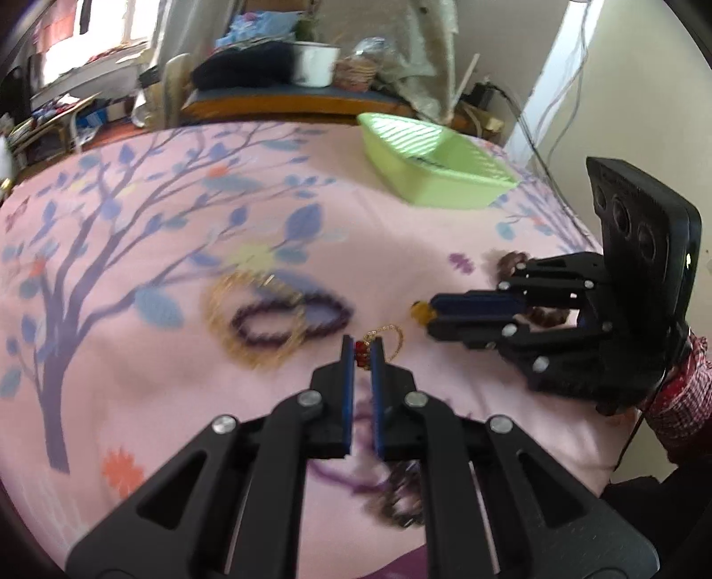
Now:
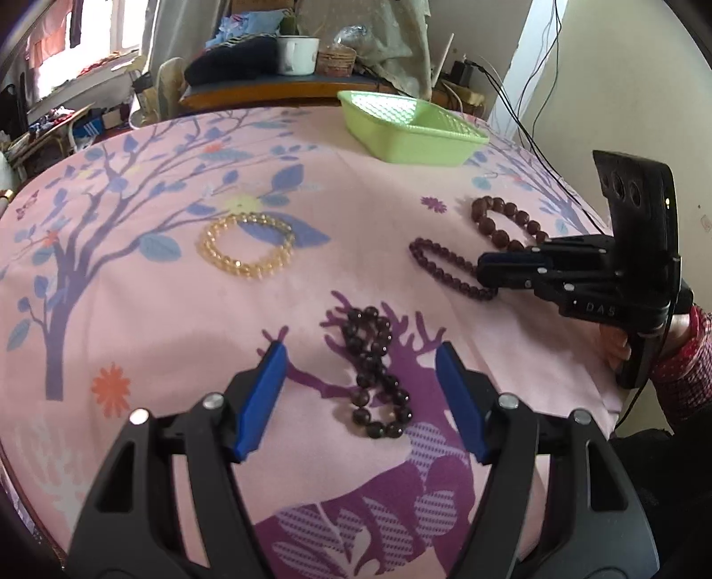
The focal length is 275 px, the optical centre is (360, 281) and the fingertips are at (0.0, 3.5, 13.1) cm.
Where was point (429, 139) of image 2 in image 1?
[459, 184]
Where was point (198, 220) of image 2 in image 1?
[201, 276]
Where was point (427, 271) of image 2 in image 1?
[457, 353]
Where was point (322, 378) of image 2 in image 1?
[351, 477]
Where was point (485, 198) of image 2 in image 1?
[512, 255]
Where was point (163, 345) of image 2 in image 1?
[173, 439]
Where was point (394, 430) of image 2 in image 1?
[420, 518]
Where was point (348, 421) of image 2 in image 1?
[378, 514]
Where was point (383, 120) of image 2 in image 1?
[409, 158]
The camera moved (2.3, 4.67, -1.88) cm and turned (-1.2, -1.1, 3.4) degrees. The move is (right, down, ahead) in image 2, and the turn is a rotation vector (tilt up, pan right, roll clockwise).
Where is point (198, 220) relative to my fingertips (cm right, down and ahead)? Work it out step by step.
In image 1: (201, 276)
Lens distortion: too large to triangulate
Depth by eye ≈ 18.5 cm
Right of the camera ≈ -12.8 cm
Down from the camera ≈ -4.8 cm
Offset = (right, down, depth) - fingertips = (-12.8, -4.8, 18.5) - (0.0, 3.5, 13.1) = (-12.8, -8.3, 5.4) cm
Would closing now pinch that exact spot? no
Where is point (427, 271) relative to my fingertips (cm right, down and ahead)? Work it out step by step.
In image 1: (457, 353)
Lens distortion: small
With the camera's turn undone = (457, 353) rotated by (1.2, 1.1, -3.4) degrees = (466, 341)
Disparity in y = 341 - 271 = 70 px
Pixels from centre = 341 - 281 = 60 px
Depth = (focal length · move down - pixels from centre · move ahead) / disparity = (275 · 4.67 - 60 · (-1.88)) / 70 = (1284.25 - (-112.8)) / 70 = 1397.05 / 70 = 20.0 cm
Right of the camera = (x - centre x) · depth / focal length = (427 - 360) · 20.0 / 275 = 4.9 cm
Down from the camera = (y - centre y) · depth / focal length = (271 - 281) · 20.0 / 275 = -0.7 cm
Offset = (right, down, depth) - fingertips = (4.9, -0.7, 20.0) - (0.0, 3.5, 13.1) = (4.9, -4.2, 6.9) cm
Would closing now pinch that exact spot? no
